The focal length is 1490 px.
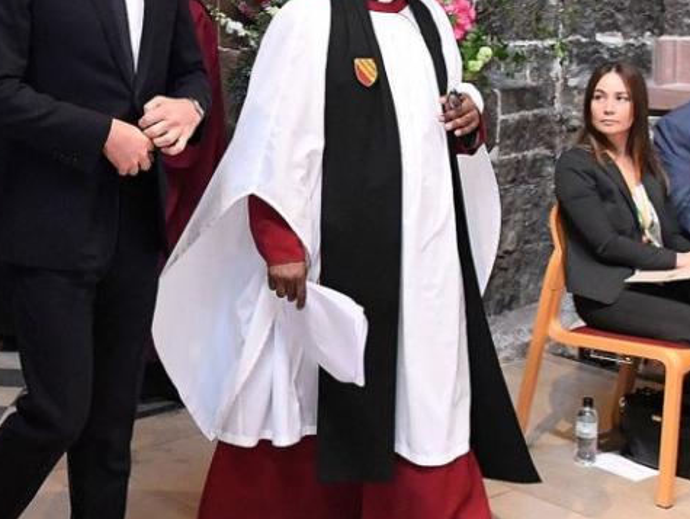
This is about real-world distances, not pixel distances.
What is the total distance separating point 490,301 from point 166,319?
217cm

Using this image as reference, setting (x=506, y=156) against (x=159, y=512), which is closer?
(x=159, y=512)

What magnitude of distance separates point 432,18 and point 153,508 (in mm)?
1444

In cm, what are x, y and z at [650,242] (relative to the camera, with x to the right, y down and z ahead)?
(86, -5, 432)

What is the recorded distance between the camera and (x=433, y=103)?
3.36 meters

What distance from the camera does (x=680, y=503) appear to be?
4.02 m

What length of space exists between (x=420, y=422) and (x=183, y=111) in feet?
3.27

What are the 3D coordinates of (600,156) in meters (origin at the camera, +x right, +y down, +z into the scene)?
(0.73, -0.30, 4.32)

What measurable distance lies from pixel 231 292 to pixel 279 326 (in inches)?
6.1

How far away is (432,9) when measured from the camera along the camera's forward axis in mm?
3467

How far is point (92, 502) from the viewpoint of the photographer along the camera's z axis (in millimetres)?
3015

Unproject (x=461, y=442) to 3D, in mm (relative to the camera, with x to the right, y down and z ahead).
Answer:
(260, 412, 3418)

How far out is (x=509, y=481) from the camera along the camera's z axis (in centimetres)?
363

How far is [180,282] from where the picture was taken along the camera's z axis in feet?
11.5

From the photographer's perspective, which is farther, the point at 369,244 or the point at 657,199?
the point at 657,199

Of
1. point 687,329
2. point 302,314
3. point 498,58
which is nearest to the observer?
point 302,314

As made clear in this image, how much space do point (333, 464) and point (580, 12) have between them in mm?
2767

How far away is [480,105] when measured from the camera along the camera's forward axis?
339 centimetres

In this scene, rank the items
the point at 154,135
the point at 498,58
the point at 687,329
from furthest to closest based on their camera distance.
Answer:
1. the point at 498,58
2. the point at 687,329
3. the point at 154,135

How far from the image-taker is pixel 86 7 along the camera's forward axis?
2797 millimetres

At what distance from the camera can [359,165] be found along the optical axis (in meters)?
3.33

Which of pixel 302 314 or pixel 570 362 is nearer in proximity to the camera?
pixel 302 314

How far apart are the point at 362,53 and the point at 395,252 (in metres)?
0.45
